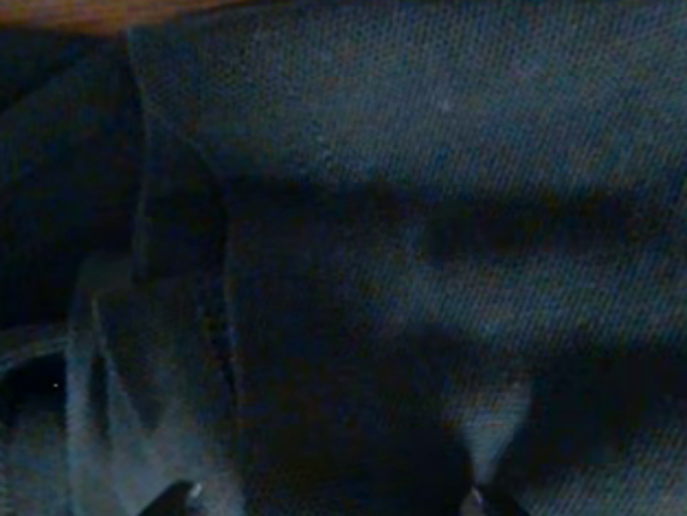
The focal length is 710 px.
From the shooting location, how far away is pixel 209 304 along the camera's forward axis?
10.6cm

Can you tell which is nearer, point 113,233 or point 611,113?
point 611,113

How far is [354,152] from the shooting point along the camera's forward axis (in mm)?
105

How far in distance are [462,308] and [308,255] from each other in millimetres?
23

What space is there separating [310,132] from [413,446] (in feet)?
0.154

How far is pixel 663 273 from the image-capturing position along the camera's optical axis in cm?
9.8

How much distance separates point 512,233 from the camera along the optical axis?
0.102 metres

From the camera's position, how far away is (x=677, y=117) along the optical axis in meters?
0.098

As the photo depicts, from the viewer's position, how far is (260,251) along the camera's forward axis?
105 mm

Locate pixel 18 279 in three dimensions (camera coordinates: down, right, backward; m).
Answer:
(0.004, -0.057, -0.123)

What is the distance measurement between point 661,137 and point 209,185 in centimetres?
6.6

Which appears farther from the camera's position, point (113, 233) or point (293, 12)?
point (113, 233)

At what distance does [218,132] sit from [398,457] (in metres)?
0.053

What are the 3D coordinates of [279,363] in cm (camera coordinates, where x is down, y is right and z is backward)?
(1.5, -0.9, -10.2)

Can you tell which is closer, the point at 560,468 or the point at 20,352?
the point at 560,468

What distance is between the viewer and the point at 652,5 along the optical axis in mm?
94

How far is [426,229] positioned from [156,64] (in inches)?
1.81

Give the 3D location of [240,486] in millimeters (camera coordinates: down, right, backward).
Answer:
(32, -14, -99)

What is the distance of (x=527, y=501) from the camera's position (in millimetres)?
95

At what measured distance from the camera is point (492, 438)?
0.324 feet

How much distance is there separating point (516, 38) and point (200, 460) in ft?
0.241
